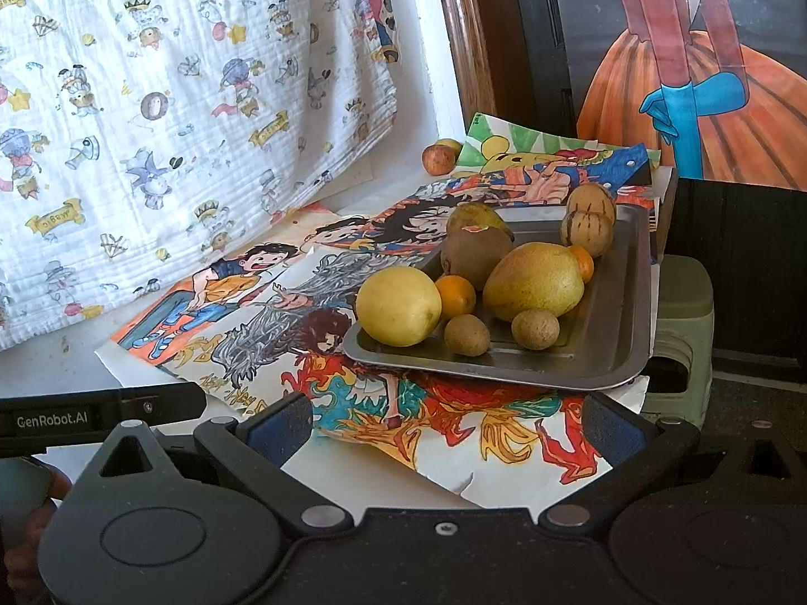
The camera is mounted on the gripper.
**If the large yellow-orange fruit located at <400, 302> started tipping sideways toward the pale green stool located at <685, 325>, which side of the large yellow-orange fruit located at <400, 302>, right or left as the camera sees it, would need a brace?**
right

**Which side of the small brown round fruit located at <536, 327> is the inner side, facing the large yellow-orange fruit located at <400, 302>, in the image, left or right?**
left

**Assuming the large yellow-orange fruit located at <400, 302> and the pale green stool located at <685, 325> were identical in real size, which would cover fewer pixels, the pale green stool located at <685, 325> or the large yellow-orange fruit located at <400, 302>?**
the pale green stool

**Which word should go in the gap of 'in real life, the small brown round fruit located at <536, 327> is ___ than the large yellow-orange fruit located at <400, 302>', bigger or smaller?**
smaller

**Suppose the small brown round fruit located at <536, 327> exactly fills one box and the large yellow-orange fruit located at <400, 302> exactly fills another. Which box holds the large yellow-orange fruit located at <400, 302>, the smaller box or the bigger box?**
the bigger box

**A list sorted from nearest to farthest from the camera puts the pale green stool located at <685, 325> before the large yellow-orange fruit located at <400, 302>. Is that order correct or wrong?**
wrong

